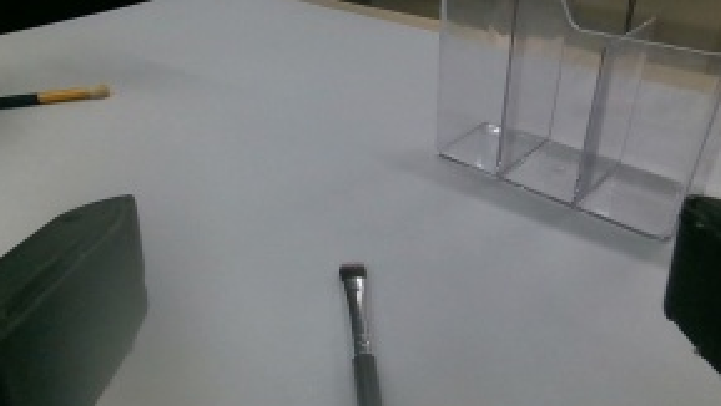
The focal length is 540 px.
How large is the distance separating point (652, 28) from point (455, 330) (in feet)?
0.56

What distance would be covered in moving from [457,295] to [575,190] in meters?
0.08

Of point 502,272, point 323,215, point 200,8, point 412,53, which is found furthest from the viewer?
point 200,8

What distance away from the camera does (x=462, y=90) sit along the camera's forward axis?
0.28m

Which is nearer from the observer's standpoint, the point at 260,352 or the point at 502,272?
the point at 260,352

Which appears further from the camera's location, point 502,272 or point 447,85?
point 447,85

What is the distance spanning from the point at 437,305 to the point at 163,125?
0.23m

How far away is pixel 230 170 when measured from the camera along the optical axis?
30.1 cm

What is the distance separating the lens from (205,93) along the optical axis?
0.40 metres

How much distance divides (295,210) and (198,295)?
6.7 cm

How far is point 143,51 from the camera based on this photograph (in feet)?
1.60

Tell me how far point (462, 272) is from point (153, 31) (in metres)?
0.45

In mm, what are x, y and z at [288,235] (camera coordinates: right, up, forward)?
(-33, -15, 250)

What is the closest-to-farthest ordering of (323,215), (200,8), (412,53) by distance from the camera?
(323,215) < (412,53) < (200,8)

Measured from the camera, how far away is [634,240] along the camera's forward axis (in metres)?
0.24

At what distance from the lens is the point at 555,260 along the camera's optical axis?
229 mm

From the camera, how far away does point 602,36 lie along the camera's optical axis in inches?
8.37

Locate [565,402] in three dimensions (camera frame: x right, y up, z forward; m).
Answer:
(0.064, -0.062, 0.173)

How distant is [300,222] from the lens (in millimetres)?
258

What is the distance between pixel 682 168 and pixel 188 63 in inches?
14.93

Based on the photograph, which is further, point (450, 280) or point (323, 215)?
point (323, 215)

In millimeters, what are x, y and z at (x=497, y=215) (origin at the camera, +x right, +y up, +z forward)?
(65, -6, 258)

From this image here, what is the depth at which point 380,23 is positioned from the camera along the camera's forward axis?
537mm
